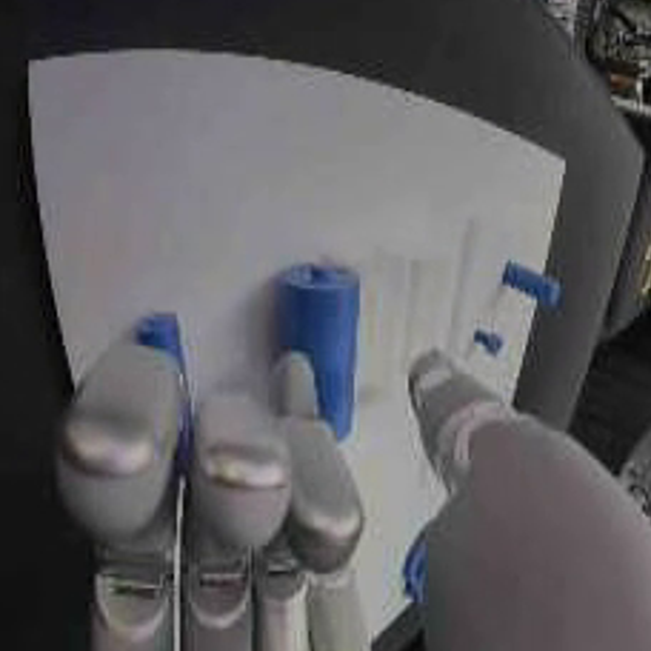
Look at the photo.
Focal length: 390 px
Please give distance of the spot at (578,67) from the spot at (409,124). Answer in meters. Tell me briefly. About 0.234 m, straight-line.
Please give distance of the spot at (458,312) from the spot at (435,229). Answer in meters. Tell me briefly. About 0.057 m, straight-line.
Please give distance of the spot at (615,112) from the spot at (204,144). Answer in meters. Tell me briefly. About 0.476 m, straight-line.
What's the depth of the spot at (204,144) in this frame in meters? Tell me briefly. Estimated at 0.128 m.
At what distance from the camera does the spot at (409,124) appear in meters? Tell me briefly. Somewhere near 0.183 m.
